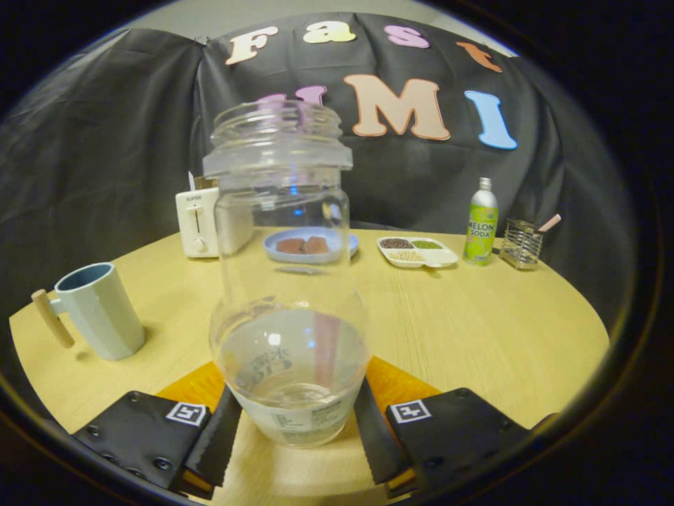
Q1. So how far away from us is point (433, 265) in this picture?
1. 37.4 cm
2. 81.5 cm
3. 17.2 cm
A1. 1

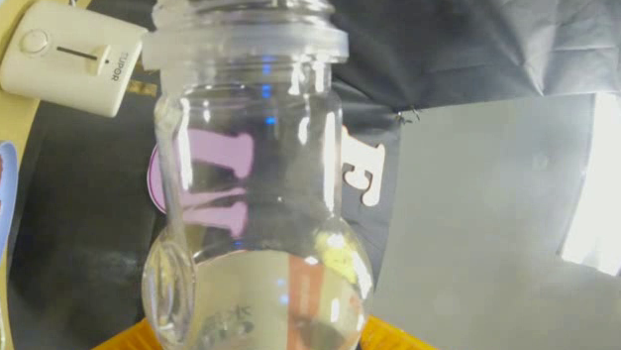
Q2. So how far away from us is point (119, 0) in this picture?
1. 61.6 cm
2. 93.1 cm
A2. 1

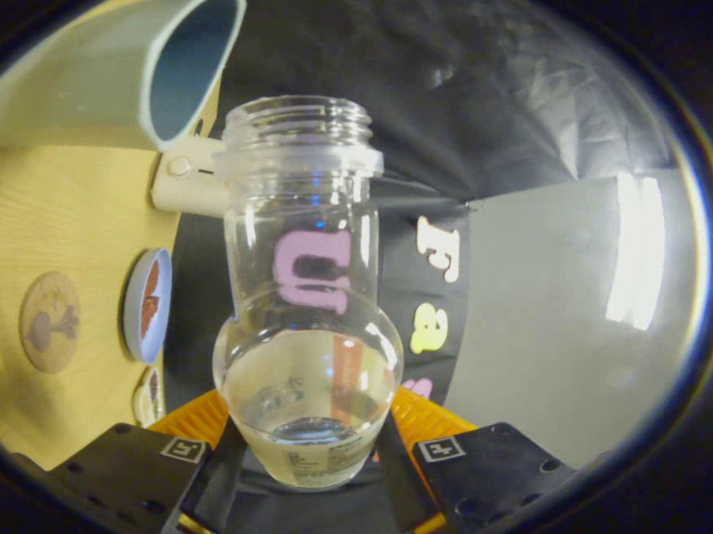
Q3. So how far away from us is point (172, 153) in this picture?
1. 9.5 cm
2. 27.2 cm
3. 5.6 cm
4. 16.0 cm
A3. 2

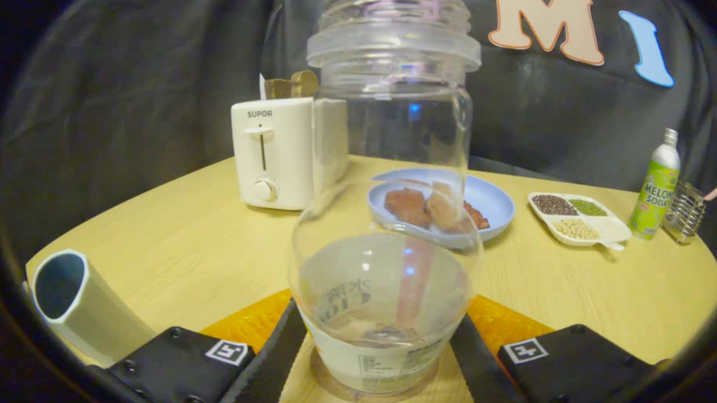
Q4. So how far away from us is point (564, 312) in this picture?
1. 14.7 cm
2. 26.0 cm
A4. 1

